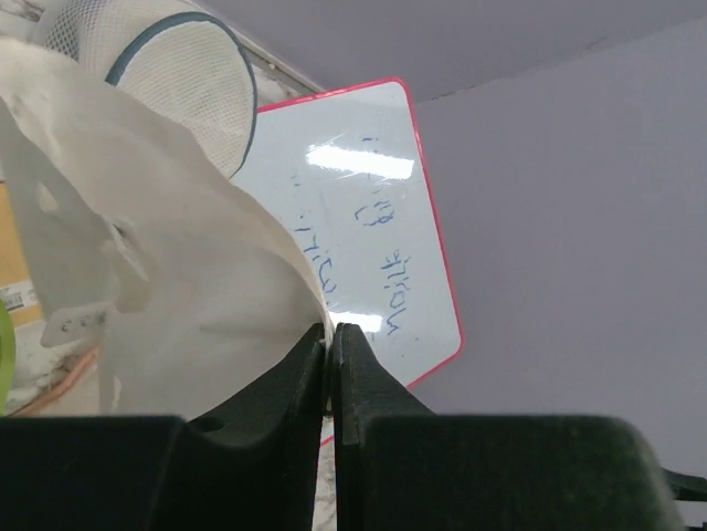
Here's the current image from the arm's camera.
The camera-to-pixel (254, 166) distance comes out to 53 cm.
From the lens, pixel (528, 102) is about 81 cm away.
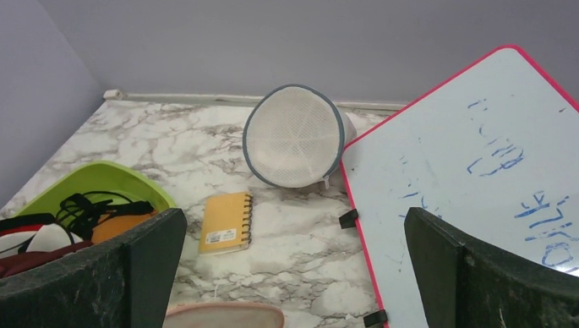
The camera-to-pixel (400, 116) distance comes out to 55 cm.
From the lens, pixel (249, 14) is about 69 cm away.
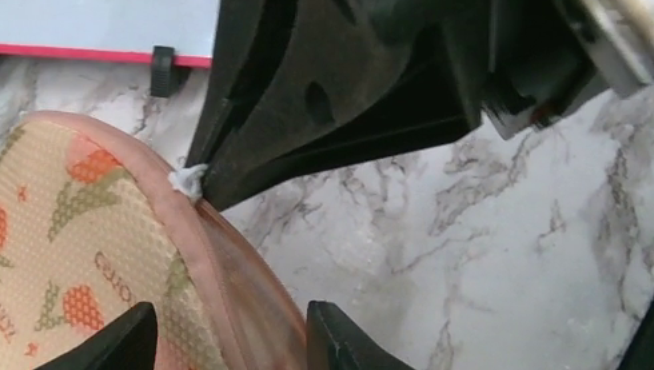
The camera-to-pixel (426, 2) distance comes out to 7 cm.
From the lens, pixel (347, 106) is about 9 cm away.
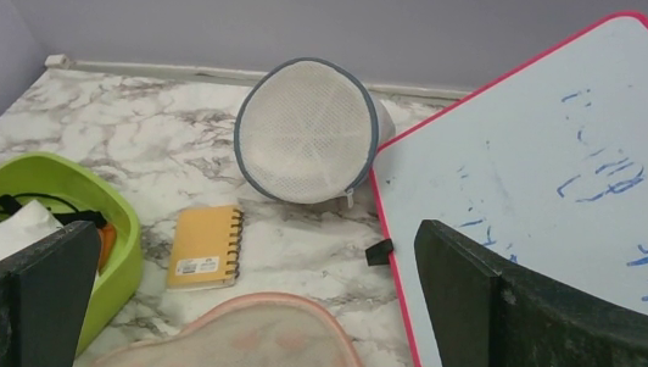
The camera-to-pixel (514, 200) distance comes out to 48 cm.
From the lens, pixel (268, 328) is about 52 cm away.
